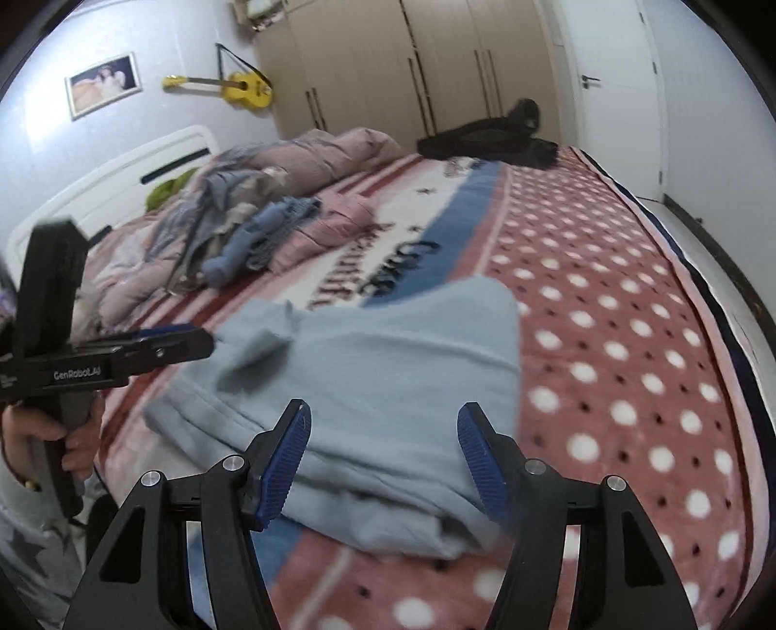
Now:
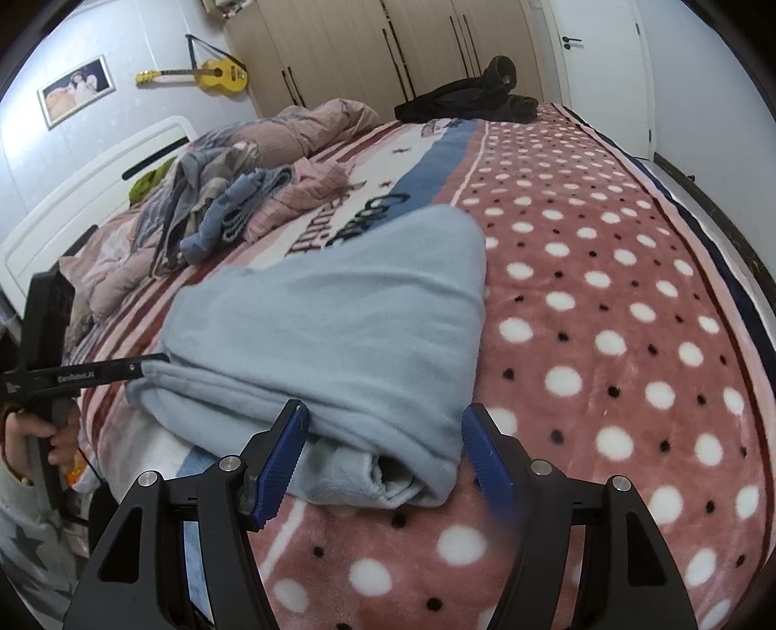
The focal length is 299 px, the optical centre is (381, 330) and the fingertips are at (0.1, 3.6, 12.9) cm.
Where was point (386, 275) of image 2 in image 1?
[435, 345]
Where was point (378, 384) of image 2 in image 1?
[432, 450]
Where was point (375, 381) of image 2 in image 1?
[430, 448]
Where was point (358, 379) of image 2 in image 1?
[412, 446]
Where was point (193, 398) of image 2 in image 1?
[221, 441]
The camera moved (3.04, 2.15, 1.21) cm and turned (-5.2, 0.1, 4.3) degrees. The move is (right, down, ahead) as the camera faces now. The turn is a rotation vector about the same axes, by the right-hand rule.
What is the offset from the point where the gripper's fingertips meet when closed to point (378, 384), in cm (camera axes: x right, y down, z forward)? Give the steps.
Same point in image 1: (432, 450)
Lens distortion: too large to triangulate
Depth ≈ 11.8 cm
Right of the camera = (x - centre x) * depth / focal length = (378 - 381) * 11.8 / 299 = -0.1 cm
Down from the camera = (y - centre y) * depth / focal length = (384 - 330) * 11.8 / 299 = 2.1 cm
From the fingertips = (right, down, depth) - fingertips = (-0.1, 2.1, 11.8) - (0.1, 3.6, 12.9) = (-0.2, -1.5, -1.1) cm
Between the fingers? maybe
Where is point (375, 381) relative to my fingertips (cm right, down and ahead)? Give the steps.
Same point in image 1: (430, 448)
Lens distortion: too large to triangulate
Depth ≈ 11.9 cm
Right of the camera = (x - centre x) * depth / focal length = (375 - 381) * 11.9 / 299 = -0.2 cm
Down from the camera = (y - centre y) * depth / focal length = (381 - 330) * 11.9 / 299 = 2.0 cm
From the fingertips = (right, down, depth) - fingertips = (-0.2, 2.0, 11.9) - (0.1, 3.6, 12.9) = (-0.3, -1.6, -1.0) cm
Between the fingers? maybe
